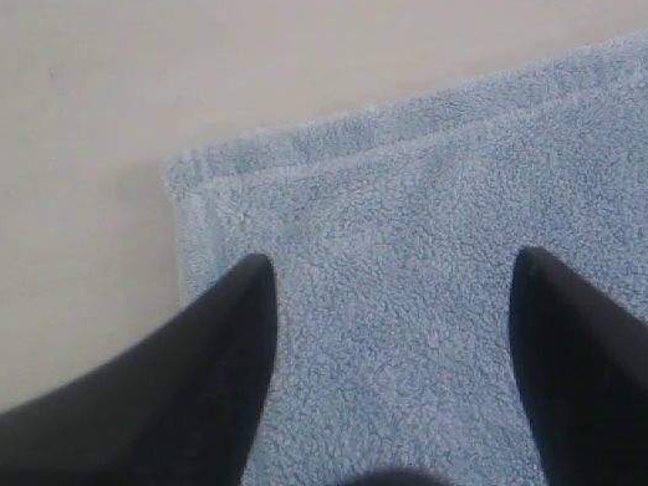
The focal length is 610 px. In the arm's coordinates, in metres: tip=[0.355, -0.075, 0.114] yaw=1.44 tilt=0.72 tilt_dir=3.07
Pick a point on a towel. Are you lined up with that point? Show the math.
Towel: at (632, 155)
Where the gripper would land if it went straight down: (413, 358)
Error right in the image ≈ 0.096 m
Error up in the image ≈ 0.085 m
Image right, in the arm's axes = (cos(yaw), sin(yaw)) = (cos(1.44), sin(1.44)) = (0.130, 0.991)
Image up, in the arm's axes = (-sin(yaw), cos(yaw)) = (-0.991, 0.130)
Move = error right · image right + error up · image up = 0.096 · (0.130, 0.991) + 0.085 · (-0.991, 0.130) = (-0.072, 0.106) m
New position = tip + move = (0.355, -0.075) + (-0.072, 0.106) = (0.283, 0.031) m
Distance to move = √((-0.072)² + 0.106²) = 0.128 m
Lined up (within 0.02 m)? 0.128 ≥ 0.02, so no
